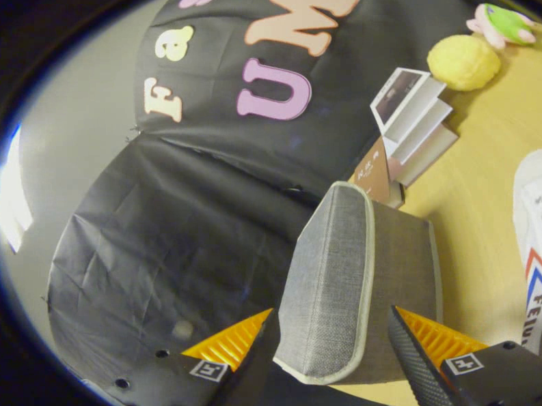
Input: How far away does the spot at column 179, row 310 sit from the point where this was shot? (Unit: centimetres)
Output: 79.8 centimetres.
Input: How distant is the spot at column 179, row 310 from the spot at column 232, row 100? (Unit: centimetres)
Output: 105.5 centimetres.
Input: What's the depth of the spot at column 497, row 248 in this frame? (Unit: centimetres)
Output: 16.1 centimetres.
Input: What's the distance from my viewpoint to the spot at column 476, row 256? (Unit: centimetres)
Output: 19.1 centimetres.
Input: Pick the nearer of the spot at column 232, row 100 and the spot at column 477, row 294.
Output: The spot at column 477, row 294.
